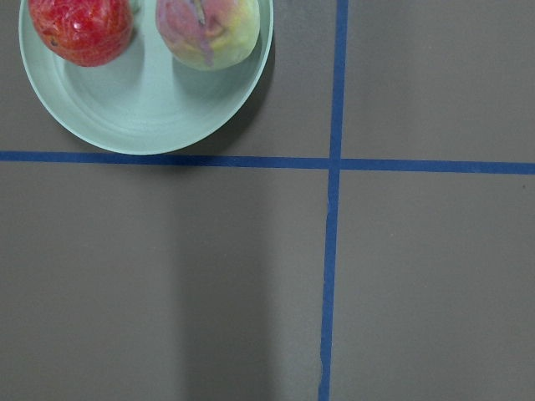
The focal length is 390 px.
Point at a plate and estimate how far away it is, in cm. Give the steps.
Location: (142, 104)
Opposite edges: (28, 77), (259, 77)
Size in pixels = 259 - 28 = 231 px
Actual size: about 21.0 cm
Distance = focal length * actual size / size in pixels = 390 * 21.0 / 231 = 35.5 cm
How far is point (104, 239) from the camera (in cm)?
37.8
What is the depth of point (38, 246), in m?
0.39
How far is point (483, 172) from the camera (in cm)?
34.1
